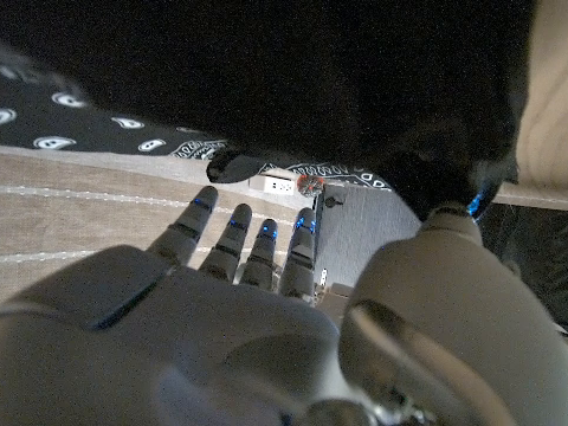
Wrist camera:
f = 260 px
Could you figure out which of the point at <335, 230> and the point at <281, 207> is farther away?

point at <335, 230>

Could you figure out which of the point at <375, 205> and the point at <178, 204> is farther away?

point at <375, 205>

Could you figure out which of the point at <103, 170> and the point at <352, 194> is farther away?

point at <352, 194>

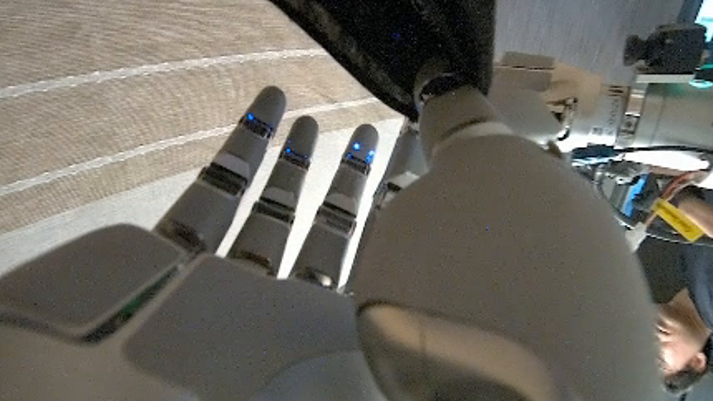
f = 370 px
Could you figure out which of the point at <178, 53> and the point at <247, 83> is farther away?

point at <247, 83>

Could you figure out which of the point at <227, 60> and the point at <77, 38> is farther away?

point at <227, 60>

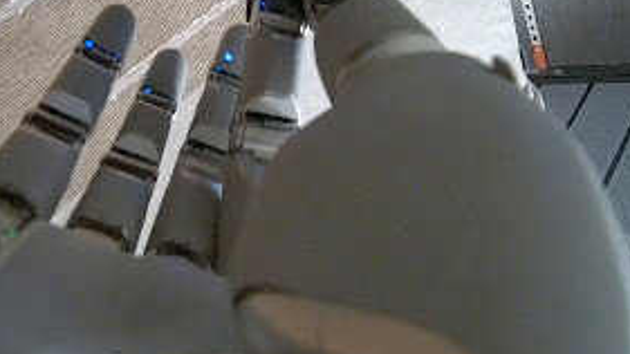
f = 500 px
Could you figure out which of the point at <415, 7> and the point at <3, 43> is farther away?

point at <415, 7>

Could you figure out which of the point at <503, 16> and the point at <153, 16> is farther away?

point at <503, 16>

